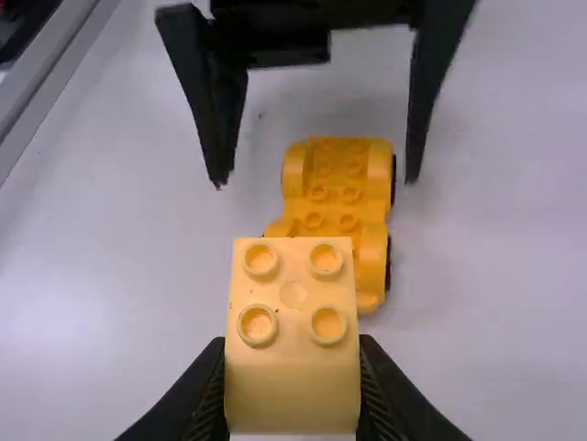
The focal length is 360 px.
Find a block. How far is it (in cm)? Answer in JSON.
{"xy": [292, 374], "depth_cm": 8.3}
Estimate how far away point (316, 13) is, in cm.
17.4
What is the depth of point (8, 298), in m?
0.22
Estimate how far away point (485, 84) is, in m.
0.23
